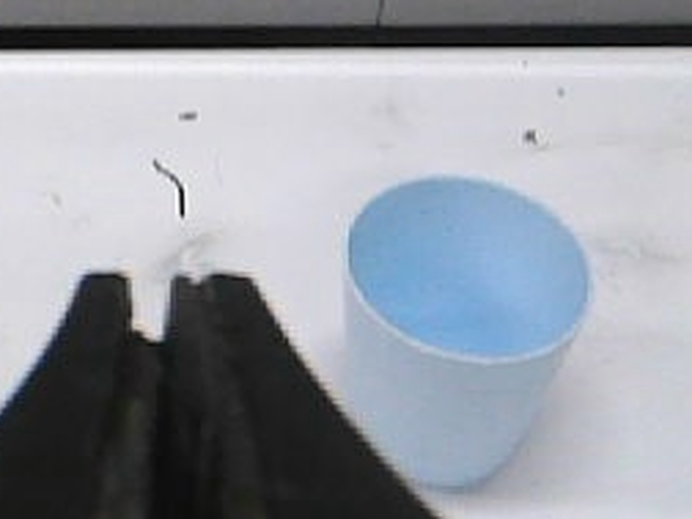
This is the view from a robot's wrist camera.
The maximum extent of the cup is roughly 100 mm.
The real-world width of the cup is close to 70 mm.
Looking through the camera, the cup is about 467 mm away.
